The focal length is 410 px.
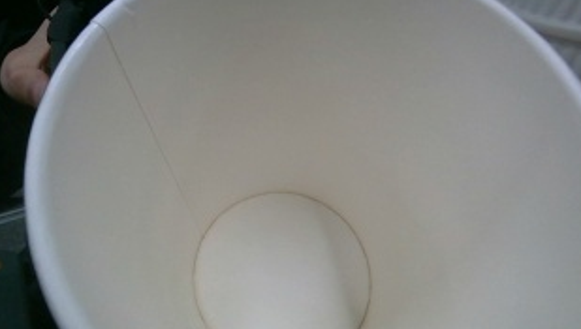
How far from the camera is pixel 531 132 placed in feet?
0.237

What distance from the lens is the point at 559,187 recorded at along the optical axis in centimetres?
6.8

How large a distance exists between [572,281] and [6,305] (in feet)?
0.266

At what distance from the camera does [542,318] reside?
65 mm

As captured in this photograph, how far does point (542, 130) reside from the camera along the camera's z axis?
7.1cm

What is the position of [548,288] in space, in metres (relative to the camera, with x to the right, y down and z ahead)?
(0.039, 0.019, 0.066)

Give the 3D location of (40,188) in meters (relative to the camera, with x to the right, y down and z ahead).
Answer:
(-0.036, 0.004, 0.056)

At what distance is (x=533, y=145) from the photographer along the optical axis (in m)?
0.072

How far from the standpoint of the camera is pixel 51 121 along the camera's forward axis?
0.196ft

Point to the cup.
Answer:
(328,170)

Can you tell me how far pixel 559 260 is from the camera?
6.7 cm

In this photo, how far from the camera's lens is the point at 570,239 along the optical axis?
6.6 cm

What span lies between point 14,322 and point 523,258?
0.078 m
